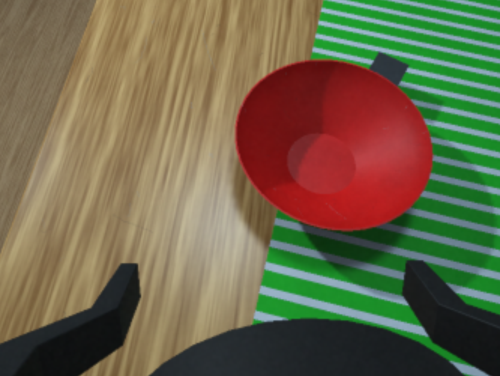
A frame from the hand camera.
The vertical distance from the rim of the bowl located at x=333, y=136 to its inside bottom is 3.4 cm.
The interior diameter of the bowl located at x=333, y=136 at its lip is 12.2 cm.
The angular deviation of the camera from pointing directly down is 26°.
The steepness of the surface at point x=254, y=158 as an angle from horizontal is 44°.
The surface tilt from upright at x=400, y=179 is 47°.
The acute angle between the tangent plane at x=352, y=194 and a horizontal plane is 34°.
